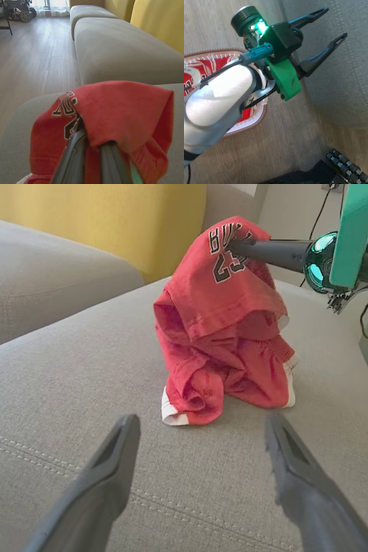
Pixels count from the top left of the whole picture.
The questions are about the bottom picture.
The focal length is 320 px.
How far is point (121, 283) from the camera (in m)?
0.843
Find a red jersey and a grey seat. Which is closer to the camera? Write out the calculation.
Red jersey: at (219, 323), depth ≈ 28.8 cm
Grey seat: at (56, 375), depth ≈ 32.5 cm
Comparison: 28.8 < 32.5
Answer: red jersey
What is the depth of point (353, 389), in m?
0.438
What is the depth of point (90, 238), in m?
0.972
